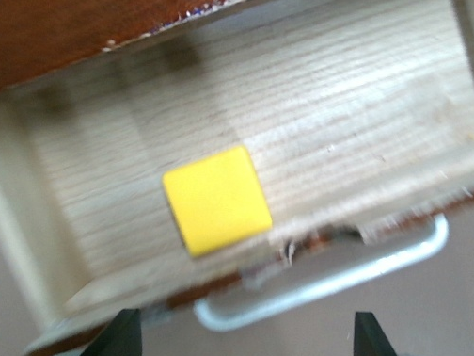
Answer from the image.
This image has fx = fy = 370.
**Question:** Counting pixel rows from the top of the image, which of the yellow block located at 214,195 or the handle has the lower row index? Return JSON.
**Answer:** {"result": "the yellow block"}

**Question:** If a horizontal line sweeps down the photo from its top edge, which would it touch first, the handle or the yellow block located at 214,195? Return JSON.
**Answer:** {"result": "the yellow block"}

